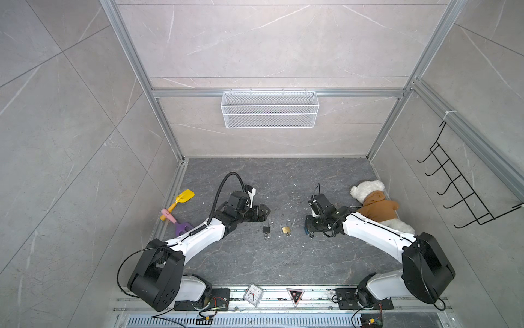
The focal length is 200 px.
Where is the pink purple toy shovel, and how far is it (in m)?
(178, 226), 0.940 m
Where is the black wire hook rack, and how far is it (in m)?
(460, 201), 0.665 m
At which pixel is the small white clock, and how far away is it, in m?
(253, 294), 0.745 m
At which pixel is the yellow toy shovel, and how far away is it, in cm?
(188, 194), 105.5 cm
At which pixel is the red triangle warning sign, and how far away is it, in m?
(296, 294), 0.758 m
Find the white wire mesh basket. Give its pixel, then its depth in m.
(238, 113), 0.956 m
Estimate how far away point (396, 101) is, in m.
0.989
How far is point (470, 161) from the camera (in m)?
0.673
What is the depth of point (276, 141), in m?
1.179
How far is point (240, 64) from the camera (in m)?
0.850
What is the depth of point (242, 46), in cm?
79.8
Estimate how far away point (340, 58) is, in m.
0.837
